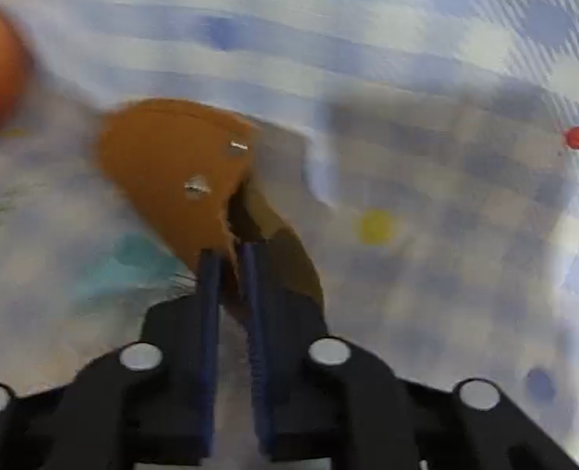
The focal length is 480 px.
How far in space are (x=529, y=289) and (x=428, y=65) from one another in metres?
0.11

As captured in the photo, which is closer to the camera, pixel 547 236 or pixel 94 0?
pixel 94 0

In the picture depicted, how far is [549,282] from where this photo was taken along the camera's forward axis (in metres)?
0.19

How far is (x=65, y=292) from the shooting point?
174 millimetres

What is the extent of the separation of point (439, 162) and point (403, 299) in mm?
56

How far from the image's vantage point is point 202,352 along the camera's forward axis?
9.3 cm

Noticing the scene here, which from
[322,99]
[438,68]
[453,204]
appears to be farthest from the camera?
[453,204]

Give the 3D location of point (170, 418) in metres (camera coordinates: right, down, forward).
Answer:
(-0.019, 0.033, 0.079)

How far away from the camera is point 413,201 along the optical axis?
19.5 cm

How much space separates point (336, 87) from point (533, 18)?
0.236ft

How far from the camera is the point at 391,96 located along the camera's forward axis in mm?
159

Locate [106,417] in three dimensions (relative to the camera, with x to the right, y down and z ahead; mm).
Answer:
(-28, 31, 71)

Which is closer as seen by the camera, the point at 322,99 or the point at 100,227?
the point at 322,99

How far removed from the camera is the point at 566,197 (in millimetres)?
167

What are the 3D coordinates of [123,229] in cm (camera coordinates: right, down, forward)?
(-7.0, -0.1, 19.8)

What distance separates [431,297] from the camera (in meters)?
0.19

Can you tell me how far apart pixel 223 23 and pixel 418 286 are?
0.13 metres

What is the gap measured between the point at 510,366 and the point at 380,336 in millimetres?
57

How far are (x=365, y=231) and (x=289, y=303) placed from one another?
0.10 m

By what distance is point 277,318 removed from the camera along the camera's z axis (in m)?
0.10

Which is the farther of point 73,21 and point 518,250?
point 518,250

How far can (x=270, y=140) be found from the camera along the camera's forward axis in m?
0.19

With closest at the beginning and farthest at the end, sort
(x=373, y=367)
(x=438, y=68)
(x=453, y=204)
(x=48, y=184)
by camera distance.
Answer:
(x=373, y=367)
(x=438, y=68)
(x=453, y=204)
(x=48, y=184)
